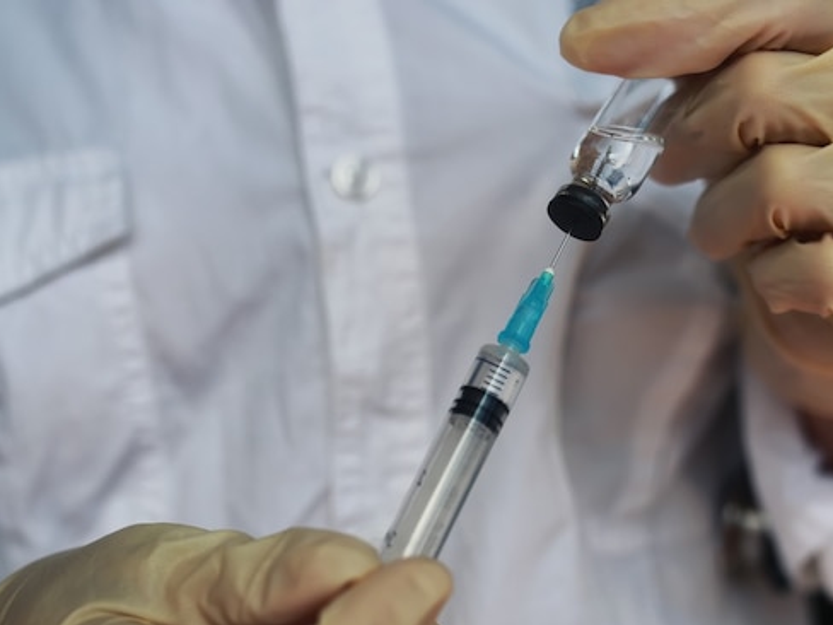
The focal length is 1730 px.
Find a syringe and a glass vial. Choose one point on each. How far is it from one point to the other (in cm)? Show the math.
Syringe: at (470, 431), depth ≈ 33.7 cm
Glass vial: at (611, 157), depth ≈ 34.8 cm
Difference in the image plane ≈ 6.1 cm
Depth difference = 34.8 - 33.7 = 1.1 cm
Straight-line distance = sqrt(difference in the image plane^2 + depth difference^2) = sqrt(6.1^2 + 1.1^2) = 6.2 cm
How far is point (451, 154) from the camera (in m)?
0.40
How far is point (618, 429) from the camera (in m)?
0.43
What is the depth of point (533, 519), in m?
0.41
